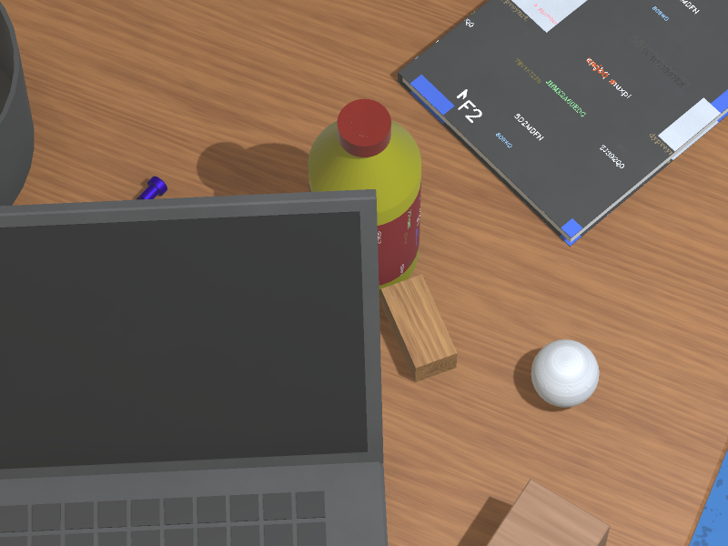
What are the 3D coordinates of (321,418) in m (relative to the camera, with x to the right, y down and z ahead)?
(-0.024, 0.083, 1.479)

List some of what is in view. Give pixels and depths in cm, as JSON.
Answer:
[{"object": "block", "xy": [419, 328], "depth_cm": 153.3}]

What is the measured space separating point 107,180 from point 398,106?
187 mm

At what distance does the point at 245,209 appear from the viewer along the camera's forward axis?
137.0 cm

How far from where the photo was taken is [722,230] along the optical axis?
1.584 metres

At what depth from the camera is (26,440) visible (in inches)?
58.35

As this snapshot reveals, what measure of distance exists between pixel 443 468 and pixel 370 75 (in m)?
0.268

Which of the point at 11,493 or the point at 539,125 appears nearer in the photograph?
the point at 11,493

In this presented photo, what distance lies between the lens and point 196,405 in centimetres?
146.8

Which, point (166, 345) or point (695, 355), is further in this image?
point (695, 355)

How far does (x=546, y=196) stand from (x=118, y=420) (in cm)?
30.2

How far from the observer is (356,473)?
150.4 centimetres

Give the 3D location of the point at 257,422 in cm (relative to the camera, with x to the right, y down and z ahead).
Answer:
(-6.0, 8.5, 148.0)

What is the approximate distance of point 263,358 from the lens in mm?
1445

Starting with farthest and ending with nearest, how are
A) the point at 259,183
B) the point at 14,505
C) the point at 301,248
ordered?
the point at 259,183, the point at 14,505, the point at 301,248

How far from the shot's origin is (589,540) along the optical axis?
4.734 ft

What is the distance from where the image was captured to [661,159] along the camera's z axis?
1591 mm

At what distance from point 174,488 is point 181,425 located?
0.144 feet
